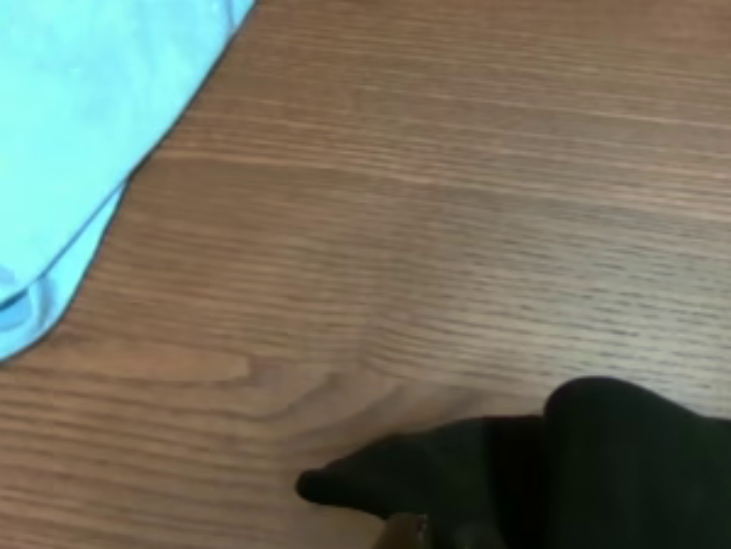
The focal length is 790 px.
Question: what is distance of the spot at [383, 318] to the camera
A) 354 mm
B) 1178 mm
C) 646 mm
Answer: A

Question: what is distance of the spot at [188, 469] to the camera
A) 353 mm
B) 181 mm
Answer: A

Question: what is distance of the spot at [659, 538] to the camera
A) 163 mm
B) 307 mm
Answer: B

Question: what is distance of the spot at [668, 50] to the camera
A) 767 mm
B) 359 mm
C) 168 mm
D) 78 mm
Answer: B

Question: what is distance of the spot at [64, 459] to the camera
A) 250 mm
B) 360 mm
Answer: B

Question: what is distance of the spot at [320, 284] to the camera
A) 360 mm
B) 166 mm
Answer: A

